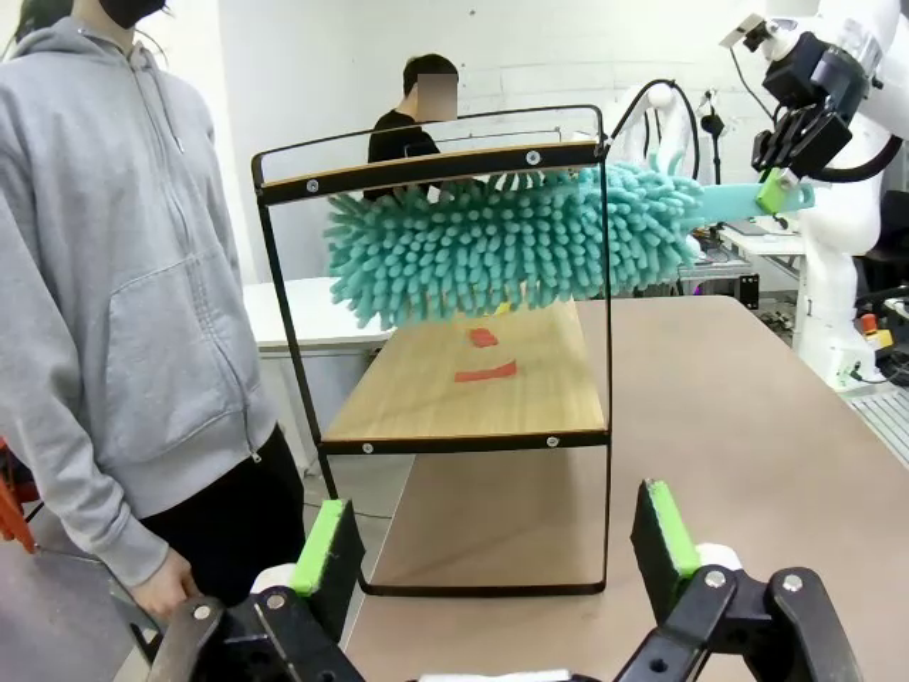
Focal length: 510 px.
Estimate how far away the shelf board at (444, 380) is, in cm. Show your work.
Physical span ≈ 19.5 cm
Edges: (358, 385), (589, 373)
Apparent span = √((589 - 358)² + (385 - 373)²) = 231 px
Depth = focal length × physical span / apparent span = 510 × 19.5 / 231 = 43.1 cm
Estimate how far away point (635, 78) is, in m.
2.83
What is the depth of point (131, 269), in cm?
42.6
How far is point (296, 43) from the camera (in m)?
2.07
